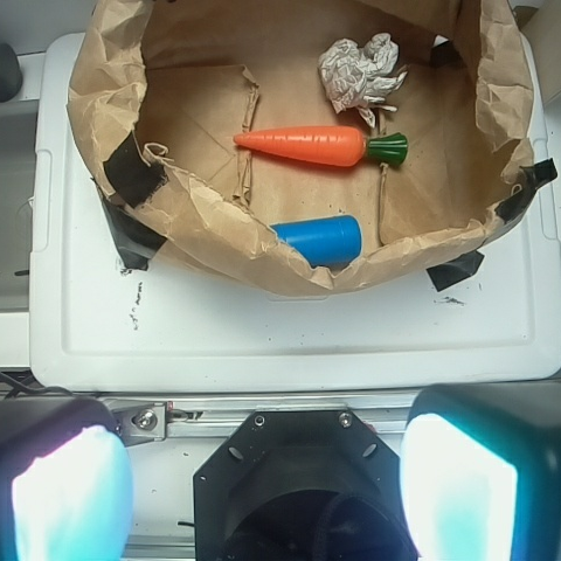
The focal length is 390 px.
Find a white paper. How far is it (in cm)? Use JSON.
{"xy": [358, 70], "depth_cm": 25.7}
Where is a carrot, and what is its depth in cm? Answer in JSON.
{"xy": [317, 143], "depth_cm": 28.1}
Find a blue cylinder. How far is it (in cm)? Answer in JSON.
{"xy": [319, 239], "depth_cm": 26.9}
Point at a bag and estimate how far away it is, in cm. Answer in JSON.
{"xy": [188, 216], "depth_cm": 17.7}
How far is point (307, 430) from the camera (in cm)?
26.6
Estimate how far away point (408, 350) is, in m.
0.287
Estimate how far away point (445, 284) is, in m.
0.289
